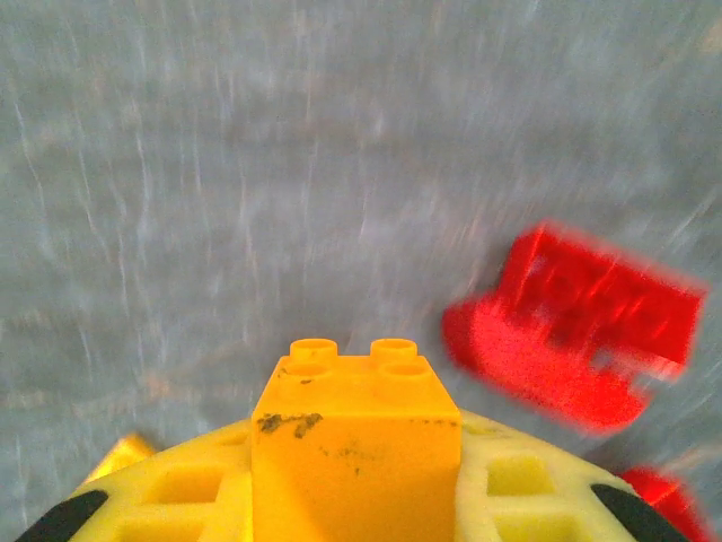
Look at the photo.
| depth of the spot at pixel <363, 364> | 82 millimetres |
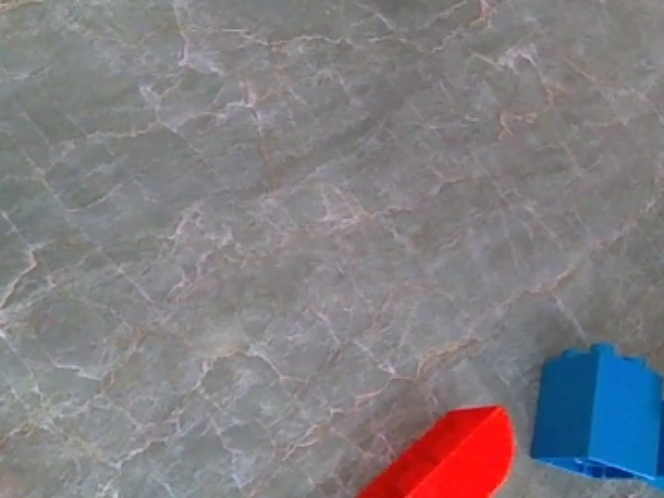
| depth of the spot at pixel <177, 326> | 225 millimetres |
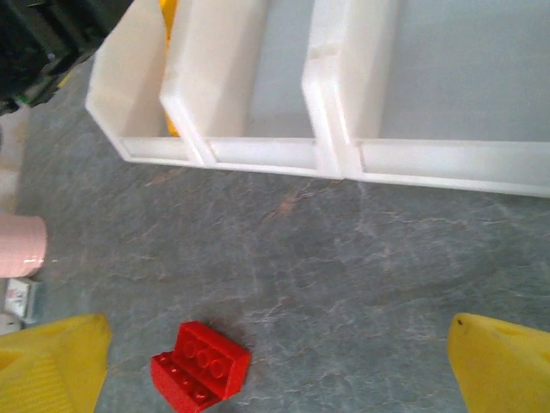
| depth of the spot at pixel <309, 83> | 174 millimetres |
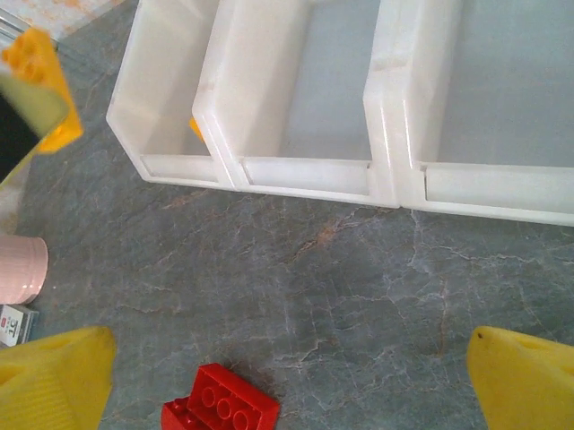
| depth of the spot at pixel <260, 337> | 260 millimetres |
